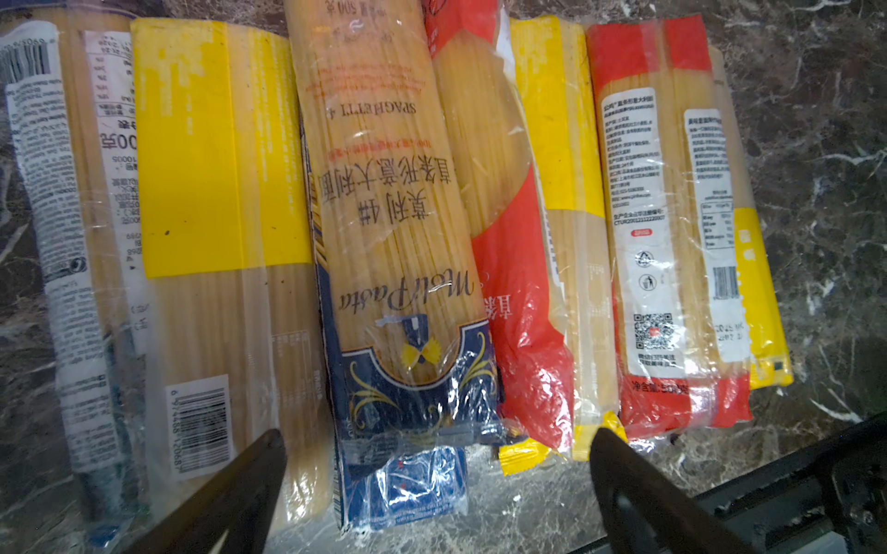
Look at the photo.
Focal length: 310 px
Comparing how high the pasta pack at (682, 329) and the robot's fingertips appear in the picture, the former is higher.
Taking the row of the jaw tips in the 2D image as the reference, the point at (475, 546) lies below it.
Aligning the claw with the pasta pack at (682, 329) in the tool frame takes 16.7 cm right and 4.0 cm down.
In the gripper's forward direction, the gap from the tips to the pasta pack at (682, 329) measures 10.4 cm.
